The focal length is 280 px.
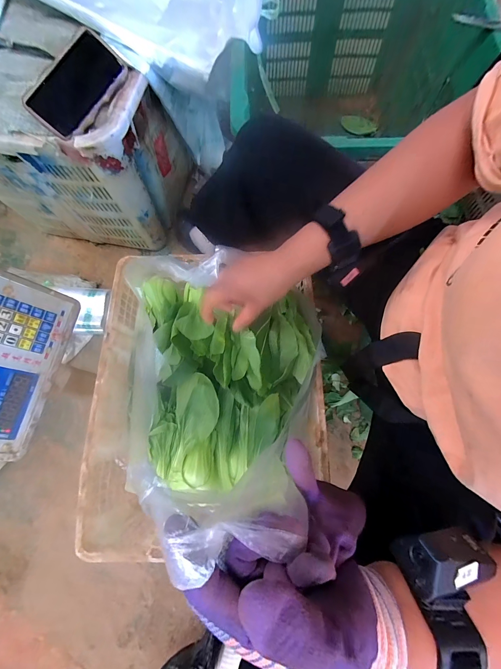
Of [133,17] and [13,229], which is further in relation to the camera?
[13,229]

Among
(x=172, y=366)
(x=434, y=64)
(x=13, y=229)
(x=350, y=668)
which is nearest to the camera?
(x=350, y=668)

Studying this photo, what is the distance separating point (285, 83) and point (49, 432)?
3.948ft

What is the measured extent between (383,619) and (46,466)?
736mm

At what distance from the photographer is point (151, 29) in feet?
1.54

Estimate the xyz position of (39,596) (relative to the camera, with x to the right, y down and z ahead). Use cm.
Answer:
(-44.0, 54.6, 56.4)

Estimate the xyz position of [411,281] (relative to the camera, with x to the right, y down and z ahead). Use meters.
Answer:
(0.200, -0.065, 0.350)

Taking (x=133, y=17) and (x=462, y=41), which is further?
(x=462, y=41)

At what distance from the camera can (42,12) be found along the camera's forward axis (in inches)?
18.31

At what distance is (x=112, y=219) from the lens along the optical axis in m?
0.66

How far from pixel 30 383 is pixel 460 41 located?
3.113 ft

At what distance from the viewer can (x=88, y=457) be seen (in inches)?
15.96

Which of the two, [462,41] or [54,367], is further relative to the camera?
[462,41]

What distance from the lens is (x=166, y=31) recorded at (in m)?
0.48

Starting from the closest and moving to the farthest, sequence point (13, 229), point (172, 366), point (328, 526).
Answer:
point (328, 526)
point (172, 366)
point (13, 229)

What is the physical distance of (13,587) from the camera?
57.9 cm

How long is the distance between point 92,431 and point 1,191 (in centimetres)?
61.4

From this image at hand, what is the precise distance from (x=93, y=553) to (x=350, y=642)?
38.0 cm

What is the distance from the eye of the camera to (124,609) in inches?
21.41

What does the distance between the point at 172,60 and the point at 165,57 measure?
13mm

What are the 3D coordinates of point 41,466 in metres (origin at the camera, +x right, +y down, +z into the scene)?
(-0.483, 0.307, 0.629)

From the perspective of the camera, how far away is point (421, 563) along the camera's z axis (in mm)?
178

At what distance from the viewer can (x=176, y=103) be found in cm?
58.7
